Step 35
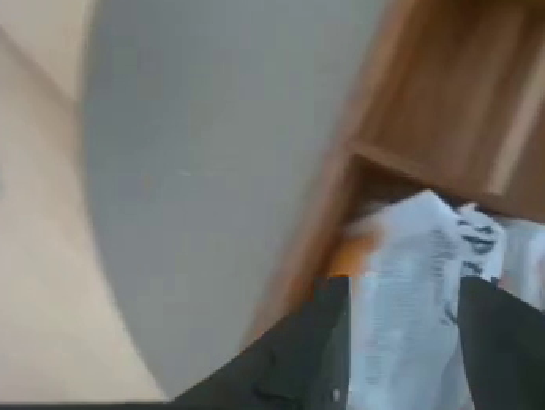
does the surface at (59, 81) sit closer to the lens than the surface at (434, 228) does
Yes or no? No.
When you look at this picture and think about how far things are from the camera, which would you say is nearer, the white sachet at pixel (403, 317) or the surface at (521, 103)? The white sachet at pixel (403, 317).
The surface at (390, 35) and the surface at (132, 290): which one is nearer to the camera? The surface at (390, 35).
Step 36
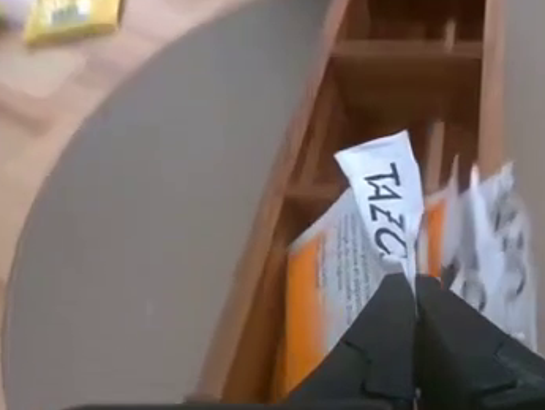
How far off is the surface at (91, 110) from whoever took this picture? 31.7 cm.
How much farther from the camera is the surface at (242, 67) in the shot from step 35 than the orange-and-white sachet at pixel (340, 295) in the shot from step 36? 9.3 cm.
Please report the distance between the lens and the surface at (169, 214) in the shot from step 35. 23.1 cm.
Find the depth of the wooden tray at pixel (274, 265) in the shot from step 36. 16.8 cm.
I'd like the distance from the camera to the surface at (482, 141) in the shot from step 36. 16.8 cm.
